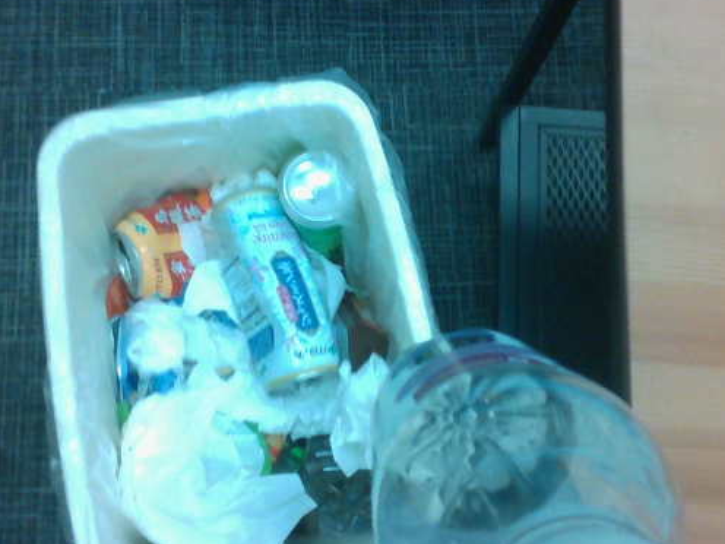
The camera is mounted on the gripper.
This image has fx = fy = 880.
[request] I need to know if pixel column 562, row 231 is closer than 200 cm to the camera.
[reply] Yes.
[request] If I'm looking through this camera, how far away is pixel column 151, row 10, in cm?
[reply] 116.5 cm.
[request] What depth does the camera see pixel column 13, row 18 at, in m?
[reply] 1.148 m.
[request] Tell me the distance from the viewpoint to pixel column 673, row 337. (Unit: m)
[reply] 0.467 m.
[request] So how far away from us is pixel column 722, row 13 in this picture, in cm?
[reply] 51.3 cm.
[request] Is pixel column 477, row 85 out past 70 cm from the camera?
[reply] Yes.
